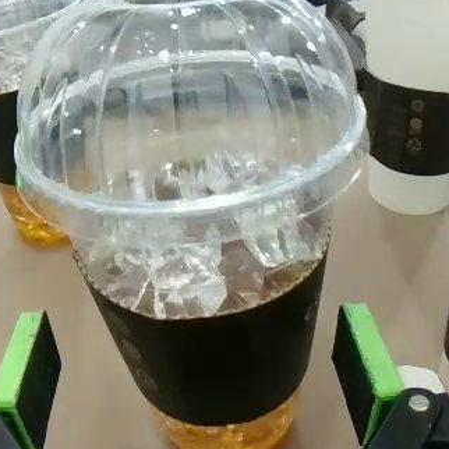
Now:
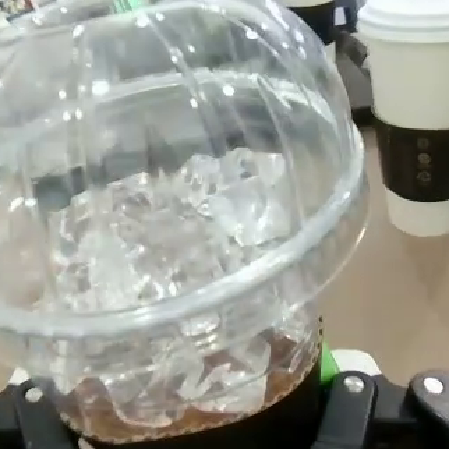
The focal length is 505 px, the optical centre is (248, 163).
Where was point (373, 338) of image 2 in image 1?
hidden
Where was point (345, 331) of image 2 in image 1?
hidden
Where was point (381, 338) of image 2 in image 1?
hidden
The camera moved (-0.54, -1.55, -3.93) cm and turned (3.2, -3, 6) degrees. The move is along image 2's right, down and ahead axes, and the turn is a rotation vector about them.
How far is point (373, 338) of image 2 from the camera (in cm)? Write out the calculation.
Same point in image 1: hidden, so can't triangulate
Depth ≈ 28.3 cm
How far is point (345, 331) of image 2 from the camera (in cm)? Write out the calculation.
Same point in image 1: hidden, so can't triangulate
Depth ≈ 29.3 cm
